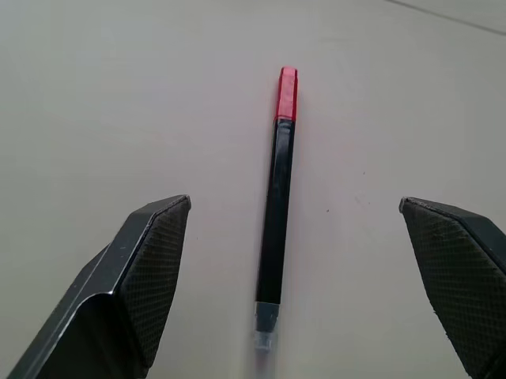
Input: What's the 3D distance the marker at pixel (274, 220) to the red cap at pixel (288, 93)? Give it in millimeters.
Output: About 73 mm apart.
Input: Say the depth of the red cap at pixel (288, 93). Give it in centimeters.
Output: Somewhere near 17 cm.
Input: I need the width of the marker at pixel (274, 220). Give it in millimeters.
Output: Just about 10 mm.
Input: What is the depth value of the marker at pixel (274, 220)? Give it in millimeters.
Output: The marker at pixel (274, 220) sits about 145 mm away.
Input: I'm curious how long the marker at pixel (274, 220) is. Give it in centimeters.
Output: Estimated 15 cm.
